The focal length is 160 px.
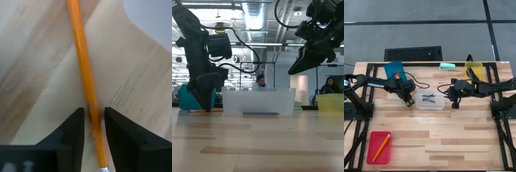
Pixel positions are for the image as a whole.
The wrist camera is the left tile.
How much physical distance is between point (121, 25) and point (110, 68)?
0.029m

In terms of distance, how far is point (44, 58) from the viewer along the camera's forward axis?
0.098 meters

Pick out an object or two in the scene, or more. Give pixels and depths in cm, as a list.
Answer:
- orange pencil (85, 82): 10.0 cm

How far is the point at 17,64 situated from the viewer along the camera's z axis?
9.7 cm

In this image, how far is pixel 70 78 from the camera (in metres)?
0.101

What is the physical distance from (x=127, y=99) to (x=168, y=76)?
0.106ft

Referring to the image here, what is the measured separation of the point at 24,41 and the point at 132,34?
0.069 metres

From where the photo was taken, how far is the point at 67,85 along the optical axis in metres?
0.101

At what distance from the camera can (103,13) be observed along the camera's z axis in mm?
99

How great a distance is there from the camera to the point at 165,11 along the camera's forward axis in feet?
0.335

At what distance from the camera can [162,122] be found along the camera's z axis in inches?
4.38

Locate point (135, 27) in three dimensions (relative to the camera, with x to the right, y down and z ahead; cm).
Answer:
(3.2, -3.8, 10.1)

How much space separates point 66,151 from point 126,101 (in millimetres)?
72

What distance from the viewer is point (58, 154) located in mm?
35

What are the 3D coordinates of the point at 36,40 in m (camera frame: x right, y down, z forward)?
(-0.031, -0.028, 0.096)
